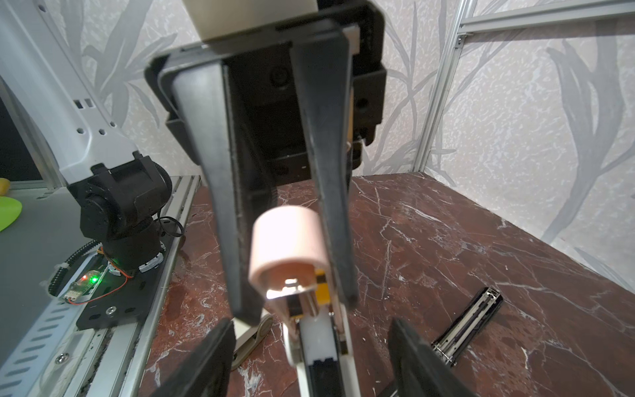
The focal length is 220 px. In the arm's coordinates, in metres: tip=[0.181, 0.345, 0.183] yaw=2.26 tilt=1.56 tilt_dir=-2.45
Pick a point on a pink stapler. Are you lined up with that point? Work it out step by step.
Pink stapler: at (285, 241)
Going straight down, the gripper lands at: (306, 327)
Error right in the image ≈ -0.009 m
Error up in the image ≈ -0.016 m, ignoring height (the point only appears above the landing spot because of the viewpoint)
Image right, in the arm's axes = (cos(yaw), sin(yaw)) = (cos(2.26), sin(2.26)) = (-0.636, 0.772)
Image up, in the arm's axes = (-sin(yaw), cos(yaw)) = (-0.772, -0.636)
Move = error right × image right + error up × image up = -0.009 × (-0.636, 0.772) + (-0.016) × (-0.772, -0.636) = (0.018, 0.003) m
New position = tip + move = (0.181, 0.345) + (0.018, 0.003) = (0.199, 0.348) m
Distance to move = √(0.018² + 0.003²) = 0.018 m
Lined up (within 0.02 m)? 0.018 < 0.02, so yes
